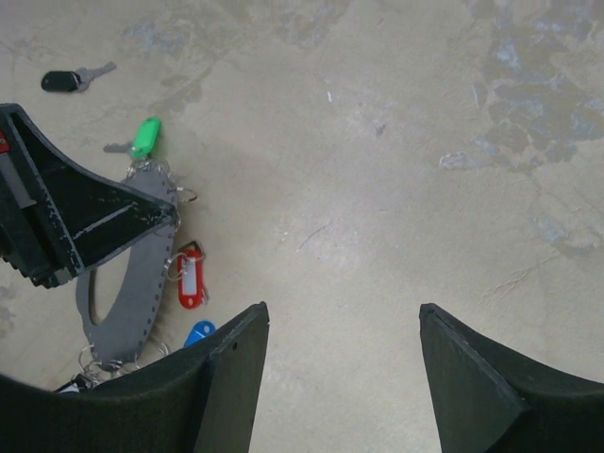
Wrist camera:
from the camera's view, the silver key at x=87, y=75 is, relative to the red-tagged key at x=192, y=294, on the left.
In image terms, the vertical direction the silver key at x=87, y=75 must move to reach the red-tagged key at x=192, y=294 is down.
